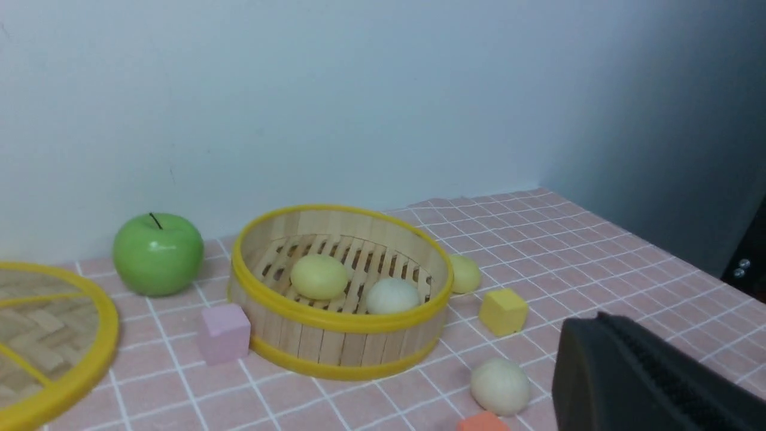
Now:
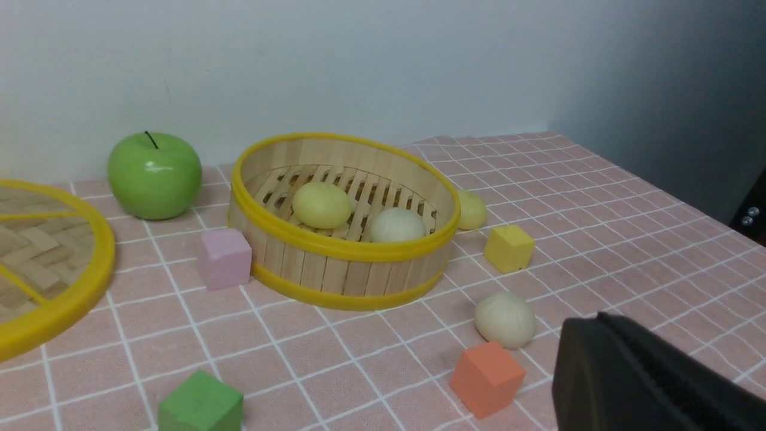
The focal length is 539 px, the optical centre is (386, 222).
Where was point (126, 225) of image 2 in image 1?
[130, 302]
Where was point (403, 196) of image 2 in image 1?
[398, 262]
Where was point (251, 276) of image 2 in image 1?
[250, 349]
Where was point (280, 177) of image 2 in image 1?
[279, 248]
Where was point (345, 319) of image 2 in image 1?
[342, 390]
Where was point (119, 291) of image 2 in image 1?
[121, 369]
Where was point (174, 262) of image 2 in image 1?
[175, 337]
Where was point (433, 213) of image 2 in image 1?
[428, 279]
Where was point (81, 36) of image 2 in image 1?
[90, 125]
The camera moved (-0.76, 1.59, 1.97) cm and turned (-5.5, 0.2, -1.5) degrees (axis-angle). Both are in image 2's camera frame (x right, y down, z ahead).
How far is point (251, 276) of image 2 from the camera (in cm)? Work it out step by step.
In image 1: (250, 349)
Lens distortion: small
Corrected for the turn = (250, 349) rotated by (5.5, -0.2, 1.5) degrees = (248, 292)
Parallax in y = 292 - 276 = 16 px
Pixels from centre = 292 - 222 = 70 px
Depth = (focal length * move down - pixels from centre * move ahead) / parallax = (539 * 1.59 - 70 * 1.97) / 16 = (857.01 - 137.9) / 16 = 719.11 / 16 = 44.9 cm
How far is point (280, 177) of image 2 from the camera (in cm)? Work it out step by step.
In image 1: (279, 248)
Lens distortion: small
Corrected for the turn = (279, 248) rotated by (5.5, -0.2, 1.5) degrees = (277, 193)
Parallax in y = 193 - 177 = 16 px
Pixels from centre = 193 - 222 = -29 px
Depth = (focal length * move down - pixels from centre * move ahead) / parallax = (539 * 1.59 - (-29) * 1.97) / 16 = (857.01 - (-57.13)) / 16 = 914.14 / 16 = 57.1 cm
